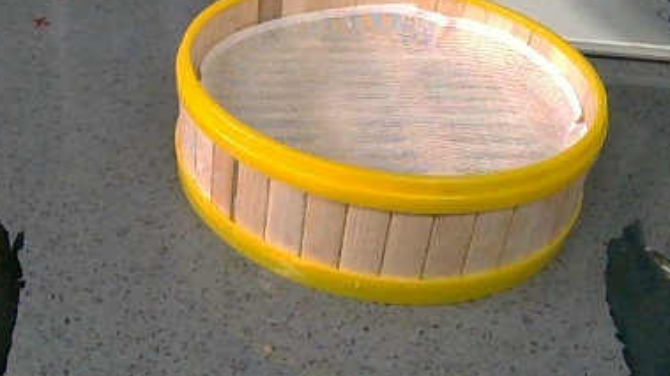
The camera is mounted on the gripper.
- How far should I advance the hand so its fingertips are level with the basket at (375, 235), in centimetres? Round it.
- 15 centimetres
- Which way should I jog the tool to line it up with the basket, left or right?
- Right
